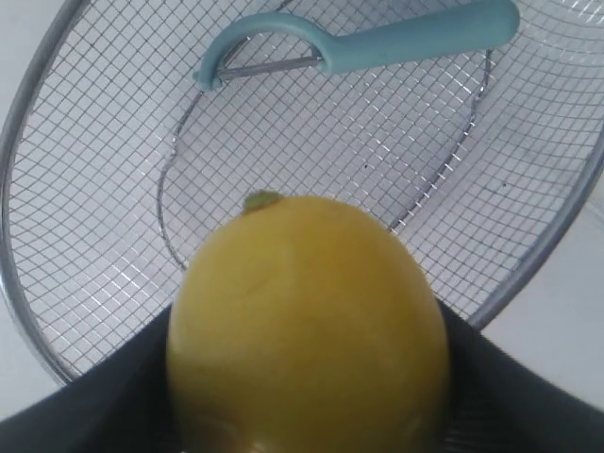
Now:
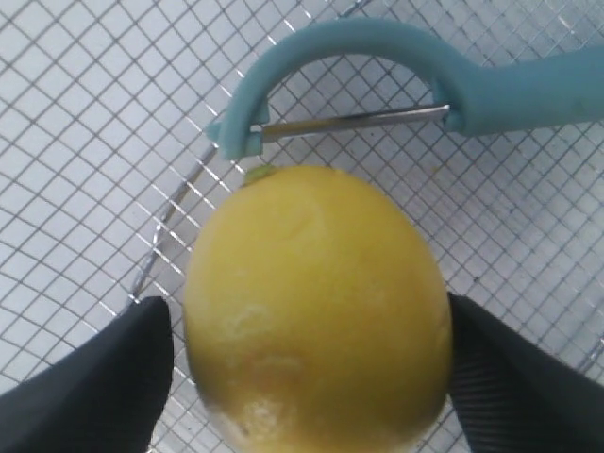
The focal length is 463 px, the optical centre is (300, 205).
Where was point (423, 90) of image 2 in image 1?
[305, 47]
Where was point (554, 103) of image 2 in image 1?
[366, 49]
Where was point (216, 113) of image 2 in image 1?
[190, 67]
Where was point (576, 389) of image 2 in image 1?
on the gripper
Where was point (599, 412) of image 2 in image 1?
on the gripper
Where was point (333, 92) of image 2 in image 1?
[254, 51]
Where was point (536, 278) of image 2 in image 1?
[377, 152]
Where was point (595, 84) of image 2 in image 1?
[385, 37]
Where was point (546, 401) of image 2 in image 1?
on the gripper
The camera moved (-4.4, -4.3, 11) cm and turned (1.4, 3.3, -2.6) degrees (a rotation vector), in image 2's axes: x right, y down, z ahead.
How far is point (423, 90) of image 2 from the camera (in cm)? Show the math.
Match in image 1: (305, 47)
Lens distortion: small
Without the rotation = (305, 47) rotated by (-1.4, -3.3, 2.6) degrees = (285, 59)
Shift in x = 285 − 423 = -138 px
Pixels from centre = 285 − 300 = -15 px
Depth = (focal length × move right − pixels from centre × move ahead) / shift = (463 × (-4.4) − (-15) × 11) / (-138) = (-2037.2 − (-165)) / (-138) = -1872.2 / (-138) = 13.6 cm
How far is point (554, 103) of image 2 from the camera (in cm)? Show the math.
Match in image 1: (366, 49)
Lens distortion: small
Without the rotation = (366, 49) rotated by (-1.4, -3.3, 2.6) degrees = (345, 65)
Shift in x = 345 − 554 = -209 px
Pixels from centre = 345 − 300 = 45 px
Depth = (focal length × move right − pixels from centre × move ahead) / shift = (463 × (-4.4) − 45 × 11) / (-209) = (-2037.2 − 495) / (-209) = -2532.2 / (-209) = 12.1 cm
